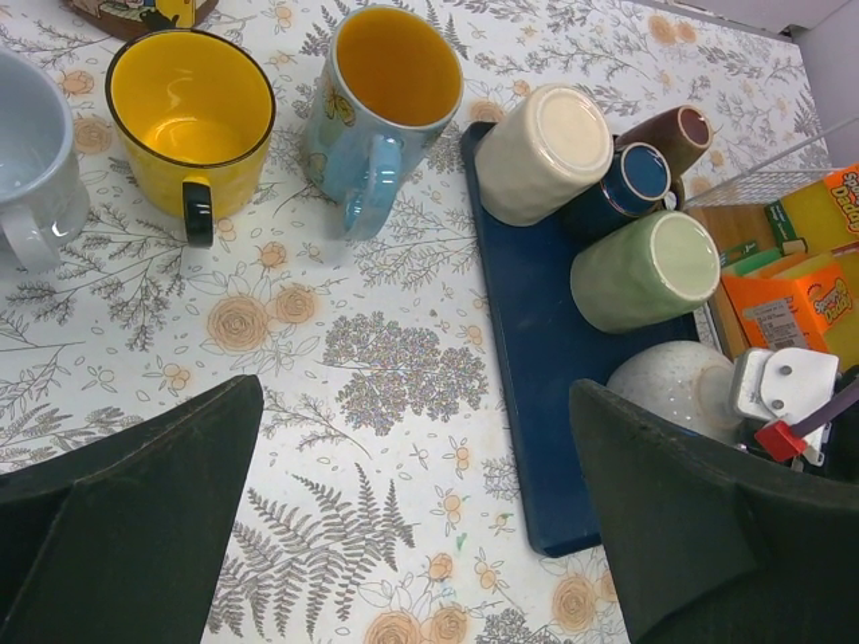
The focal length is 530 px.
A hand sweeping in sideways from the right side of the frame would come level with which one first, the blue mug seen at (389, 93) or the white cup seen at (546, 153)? The white cup
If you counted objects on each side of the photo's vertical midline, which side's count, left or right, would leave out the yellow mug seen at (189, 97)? Right
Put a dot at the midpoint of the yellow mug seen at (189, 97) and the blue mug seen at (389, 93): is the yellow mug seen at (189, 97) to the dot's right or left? Left
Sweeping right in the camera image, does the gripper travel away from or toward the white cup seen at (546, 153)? Toward
